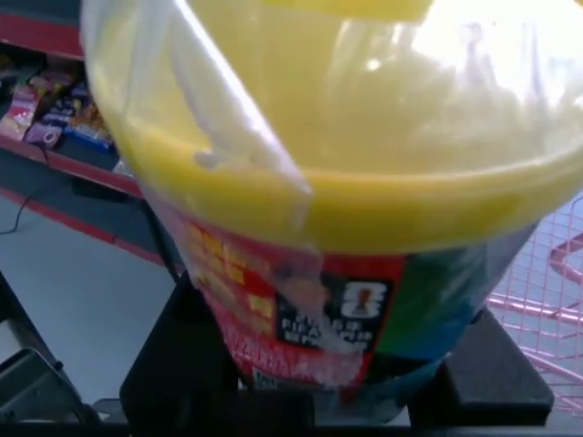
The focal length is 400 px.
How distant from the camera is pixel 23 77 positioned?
3.744ft

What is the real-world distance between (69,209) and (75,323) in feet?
1.322

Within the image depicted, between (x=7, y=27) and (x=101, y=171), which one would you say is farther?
(x=101, y=171)

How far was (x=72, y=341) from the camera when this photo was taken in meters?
1.275

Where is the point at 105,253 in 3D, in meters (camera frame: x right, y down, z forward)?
(-0.659, 0.123, 1.386)

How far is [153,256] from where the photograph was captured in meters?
1.292

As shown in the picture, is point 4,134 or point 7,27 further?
point 4,134

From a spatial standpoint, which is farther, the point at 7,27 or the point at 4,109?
the point at 4,109

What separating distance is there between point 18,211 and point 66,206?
0.285m

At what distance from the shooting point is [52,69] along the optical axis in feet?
3.750

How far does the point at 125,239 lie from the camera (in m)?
1.311

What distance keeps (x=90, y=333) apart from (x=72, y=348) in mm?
75

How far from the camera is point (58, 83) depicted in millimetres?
1089

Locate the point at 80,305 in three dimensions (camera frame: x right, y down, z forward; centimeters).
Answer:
(-71.2, 29.4, 132.2)

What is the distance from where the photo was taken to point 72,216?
1.389 m

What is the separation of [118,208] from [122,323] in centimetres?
39.2

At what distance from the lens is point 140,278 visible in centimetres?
132.2
